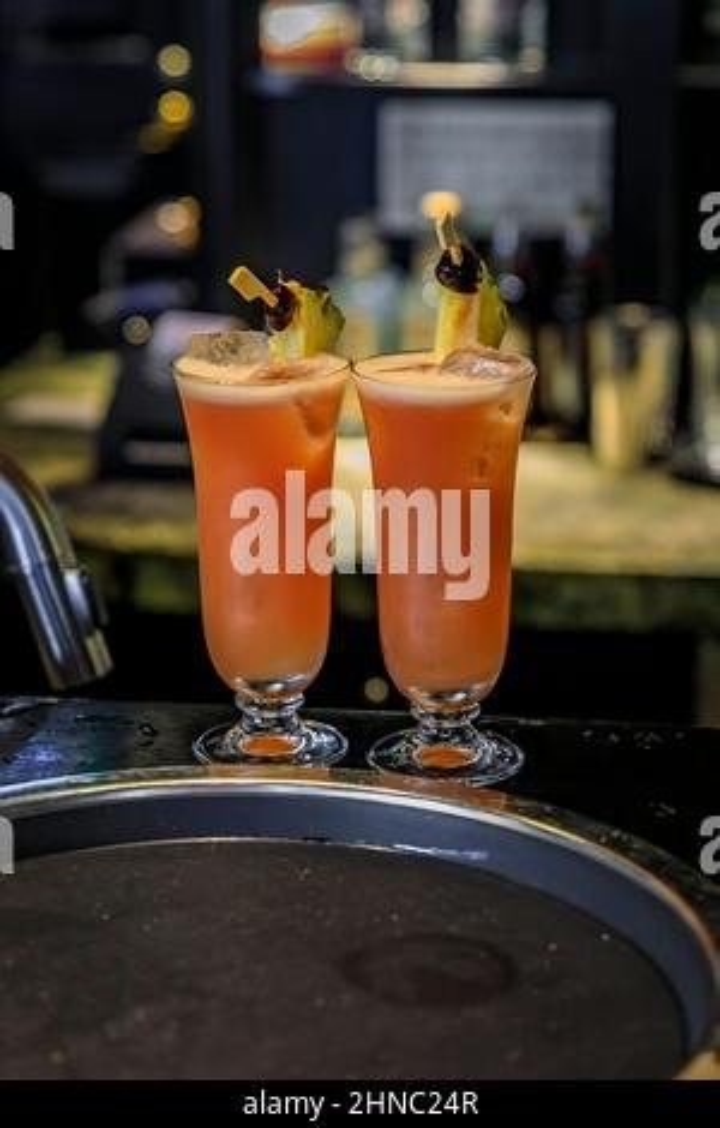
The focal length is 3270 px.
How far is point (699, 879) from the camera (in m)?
1.294
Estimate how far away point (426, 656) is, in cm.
143.3
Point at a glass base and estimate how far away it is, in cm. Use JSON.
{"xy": [447, 752], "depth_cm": 143.5}
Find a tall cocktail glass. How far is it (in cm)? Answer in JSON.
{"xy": [447, 546], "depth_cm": 142.1}
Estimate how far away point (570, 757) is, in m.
1.443
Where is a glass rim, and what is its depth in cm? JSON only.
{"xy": [450, 387], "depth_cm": 140.7}
